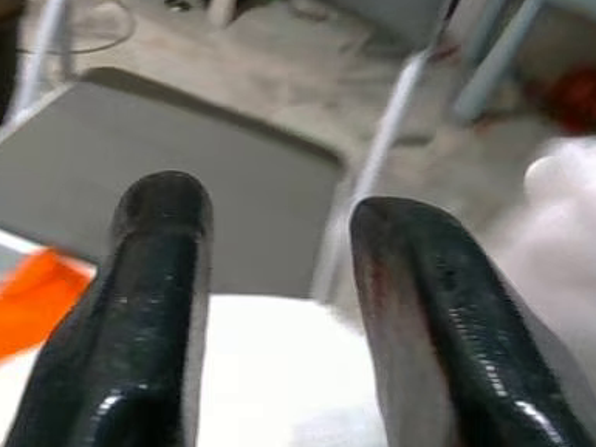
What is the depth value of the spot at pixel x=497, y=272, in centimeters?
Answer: 7.4 centimeters
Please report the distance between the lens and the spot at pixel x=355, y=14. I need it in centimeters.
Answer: 69.3 centimeters
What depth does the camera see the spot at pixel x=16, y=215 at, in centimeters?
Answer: 55.9 centimeters
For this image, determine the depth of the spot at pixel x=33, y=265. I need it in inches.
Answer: 11.4 inches
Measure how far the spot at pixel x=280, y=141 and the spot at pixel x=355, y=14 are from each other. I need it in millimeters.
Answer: 189 millimeters
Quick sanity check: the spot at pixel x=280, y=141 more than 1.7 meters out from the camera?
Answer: no
